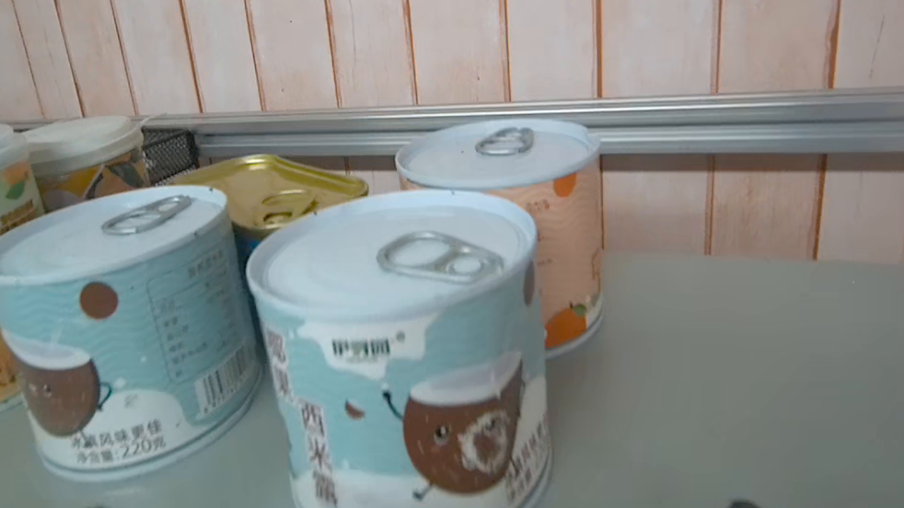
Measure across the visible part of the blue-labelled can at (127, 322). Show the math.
Actual size ~ 9.0 cm
Edges: (91, 201), (170, 461)
Apparent size = sqrt((170 - 91)**2 + (461 - 201)**2) = 272 px
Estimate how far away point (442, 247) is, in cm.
15.7
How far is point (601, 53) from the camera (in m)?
0.433
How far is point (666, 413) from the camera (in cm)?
18.3
